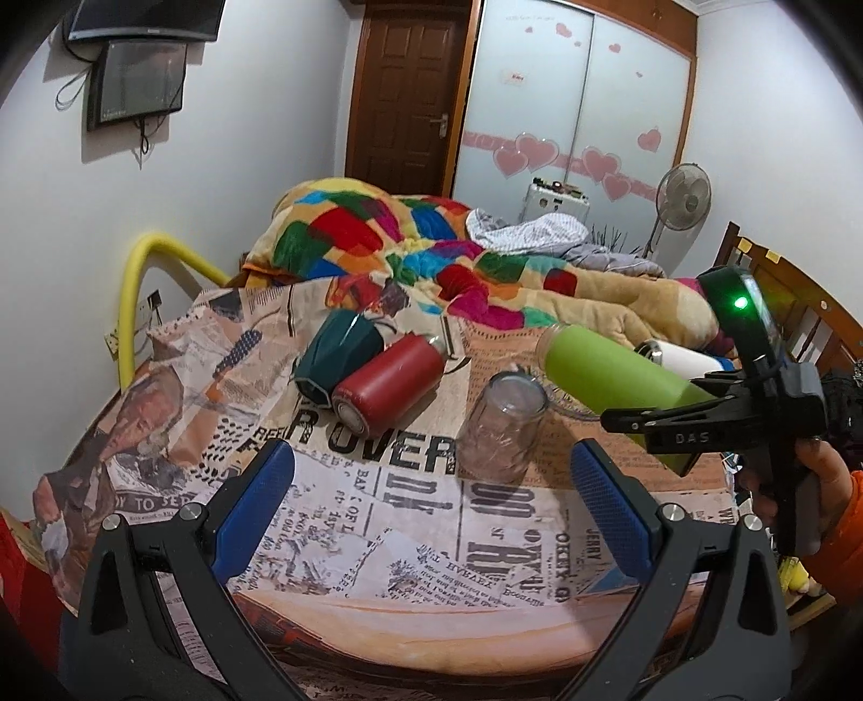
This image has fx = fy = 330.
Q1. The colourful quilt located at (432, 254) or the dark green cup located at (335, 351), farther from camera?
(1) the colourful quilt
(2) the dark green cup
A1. 1

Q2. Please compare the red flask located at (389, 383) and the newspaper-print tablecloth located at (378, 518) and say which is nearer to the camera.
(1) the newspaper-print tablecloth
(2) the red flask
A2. 1

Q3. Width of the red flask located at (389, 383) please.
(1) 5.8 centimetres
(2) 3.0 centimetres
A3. 1

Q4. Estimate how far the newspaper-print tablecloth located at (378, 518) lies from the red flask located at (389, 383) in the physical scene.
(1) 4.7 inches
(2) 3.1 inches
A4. 1

